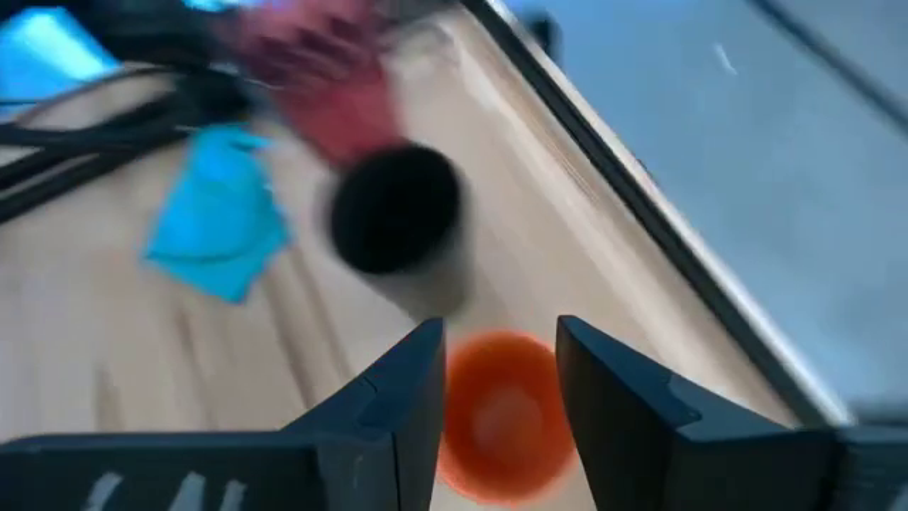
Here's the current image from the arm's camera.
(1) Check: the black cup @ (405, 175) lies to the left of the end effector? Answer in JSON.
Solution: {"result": true}
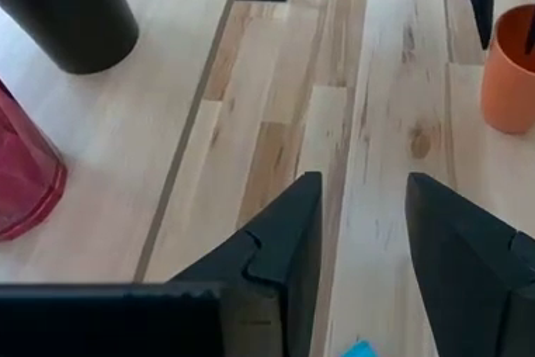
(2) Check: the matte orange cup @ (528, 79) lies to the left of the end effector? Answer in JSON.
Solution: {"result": false}
